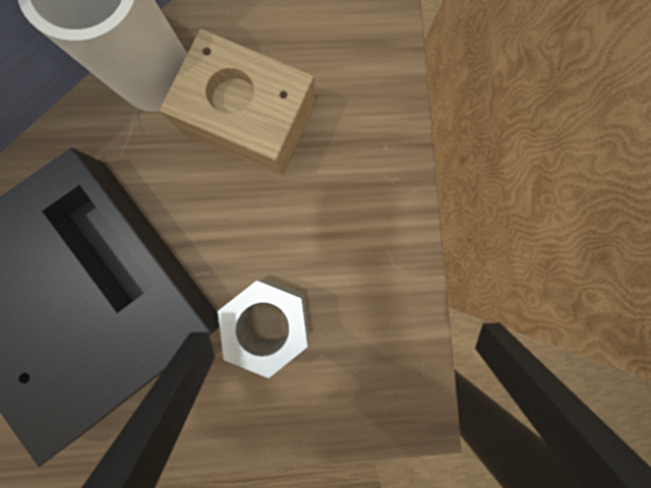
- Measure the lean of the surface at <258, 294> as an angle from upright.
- Roughly 90°.
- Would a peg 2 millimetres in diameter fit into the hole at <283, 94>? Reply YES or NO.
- YES.
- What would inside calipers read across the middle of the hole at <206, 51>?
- Roughly 4 millimetres.
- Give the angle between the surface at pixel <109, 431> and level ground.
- Roughly 0°.
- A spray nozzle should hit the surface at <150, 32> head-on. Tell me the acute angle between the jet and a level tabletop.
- Roughly 1°.
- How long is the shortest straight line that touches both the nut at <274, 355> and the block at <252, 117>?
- Roughly 58 millimetres.
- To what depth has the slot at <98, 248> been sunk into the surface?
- Roughly 13 millimetres.
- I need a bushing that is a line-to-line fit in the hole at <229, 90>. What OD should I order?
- Roughly 23 millimetres.
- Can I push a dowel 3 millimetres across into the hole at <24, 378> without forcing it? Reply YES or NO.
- YES.
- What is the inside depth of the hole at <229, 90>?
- Roughly 7 millimetres.
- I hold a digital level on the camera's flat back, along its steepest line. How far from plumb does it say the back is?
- Roughly 86°.
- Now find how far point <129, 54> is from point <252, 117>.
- Roughly 55 millimetres.
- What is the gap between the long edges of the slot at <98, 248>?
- Roughly 21 millimetres.
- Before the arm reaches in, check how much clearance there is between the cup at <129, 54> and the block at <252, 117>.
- Roughly 8 millimetres.
